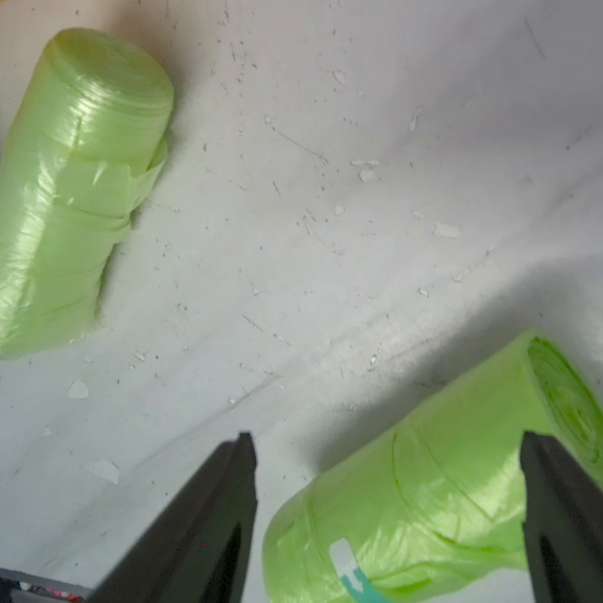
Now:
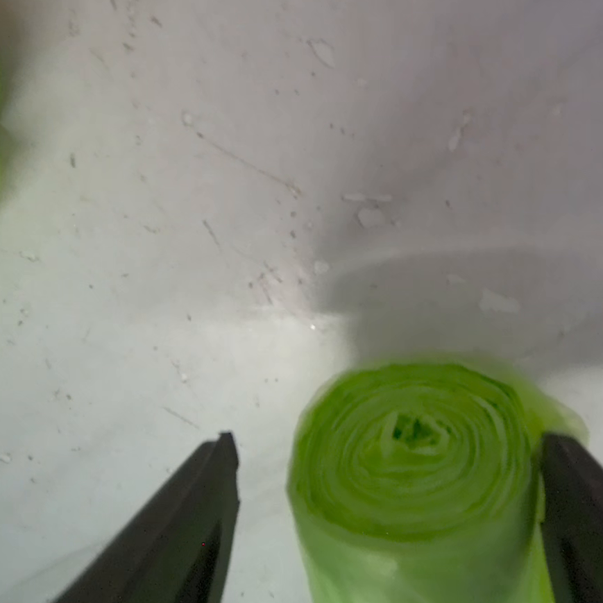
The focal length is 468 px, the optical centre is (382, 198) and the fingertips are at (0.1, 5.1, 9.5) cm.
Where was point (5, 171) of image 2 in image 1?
[170, 154]
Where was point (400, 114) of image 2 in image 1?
[382, 110]
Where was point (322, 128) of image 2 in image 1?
[339, 121]
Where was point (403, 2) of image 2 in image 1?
[382, 47]
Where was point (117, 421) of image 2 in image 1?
[213, 326]
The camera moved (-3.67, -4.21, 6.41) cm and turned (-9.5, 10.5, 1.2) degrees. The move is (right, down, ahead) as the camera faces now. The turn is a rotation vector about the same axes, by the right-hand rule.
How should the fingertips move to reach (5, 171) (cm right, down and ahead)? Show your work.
Match in image 1: (170, 154)
Lens distortion: small
Corrected for the turn = (170, 154) rotated by (9.5, -10.5, -1.2) degrees = (45, 70)
Shift in y = 70 − 171 = -101 px
Pixels from centre = 70 − 198 = -128 px
Depth = (focal length × move down − pixels from centre × move ahead) ÷ shift = (468 × (-4.21) − (-128) × 6.41) ÷ (-101) = (-1970.28 − (-820.48)) ÷ (-101) = -1149.8 ÷ (-101) = 11.4 cm
Right of the camera = (x − centre x) × depth ÷ focal length = (5 − 382) × 11.4 ÷ 468 = -9.2 cm
Down from the camera = (y − centre y) × depth ÷ focal length = (171 − 198) × 11.4 ÷ 468 = -0.7 cm
From the fingertips = (right, down, depth) − fingertips = (-9.2, -0.7, 11.4) − (0.1, 5.1, 9.5) = (-9.3, -5.8, 1.9) cm
Between the fingers? no
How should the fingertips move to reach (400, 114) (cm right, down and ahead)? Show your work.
Match in image 1: (382, 110)
Lens distortion: small
Corrected for the turn = (382, 110) rotated by (9.5, -10.5, -1.2) degrees = (290, 25)
Shift in x = 290 − 400 = -110 px
Pixels from centre = 290 − 382 = -92 px
Depth = (focal length × move right − pixels from centre × move ahead) ÷ shift = (468 × (-3.67) − (-92) × 6.41) ÷ (-110) = (-1717.56 − (-589.72)) ÷ (-110) = -1127.84 ÷ (-110) = 10.3 cm
Right of the camera = (x − centre x) × depth ÷ focal length = (400 − 382) × 10.3 ÷ 468 = 0.4 cm
Down from the camera = (y − centre y) × depth ÷ focal length = (114 − 198) × 10.3 ÷ 468 = -1.8 cm
From the fingertips = (right, down, depth) − fingertips = (0.4, -1.8, 10.3) − (0.1, 5.1, 9.5) = (0.3, -6.9, 0.8) cm
Between the fingers? no
